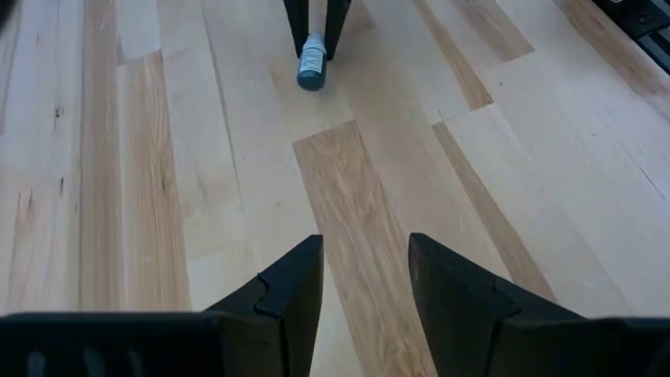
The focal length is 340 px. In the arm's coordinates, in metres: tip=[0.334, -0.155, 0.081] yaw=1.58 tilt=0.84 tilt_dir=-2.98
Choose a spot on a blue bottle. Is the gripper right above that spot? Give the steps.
Blue bottle: pixel (312, 63)
Spot straight below the gripper: (382, 299)
Error right in the picture ≈ -0.035 m
Error up in the picture ≈ 0.144 m
Picture right, in the arm's axes = (cos(yaw), sin(yaw)) = (cos(1.58), sin(1.58)) = (-0.009, 1.000)
Picture up, in the arm's axes = (-sin(yaw), cos(yaw)) = (-1.000, -0.009)
Move = error right * picture right + error up * picture up = -0.035 * (-0.009, 1.000) + 0.144 * (-1.000, -0.009) = (-0.144, -0.036) m
New position = tip + move = (0.334, -0.155) + (-0.144, -0.036) = (0.190, -0.191) m
Length of the move = sqrt((-0.144)^2 + (-0.036)^2) = 0.148 m
Lined up (within 0.02 m)? 0.148 >= 0.02, so no
